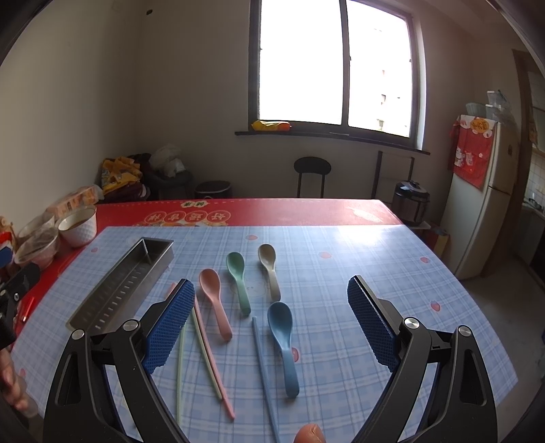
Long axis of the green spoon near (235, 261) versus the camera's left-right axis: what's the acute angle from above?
about 71 deg
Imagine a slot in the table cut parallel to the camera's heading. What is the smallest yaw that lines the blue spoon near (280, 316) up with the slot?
about 12 deg
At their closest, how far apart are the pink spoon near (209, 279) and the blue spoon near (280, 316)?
about 2.2 in
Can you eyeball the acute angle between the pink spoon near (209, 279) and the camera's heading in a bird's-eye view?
about 20 deg
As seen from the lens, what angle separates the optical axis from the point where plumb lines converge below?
about 63 deg
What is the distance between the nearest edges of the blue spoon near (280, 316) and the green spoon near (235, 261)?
about 1.3 in
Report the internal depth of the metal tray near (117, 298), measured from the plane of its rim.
about 1.5 in
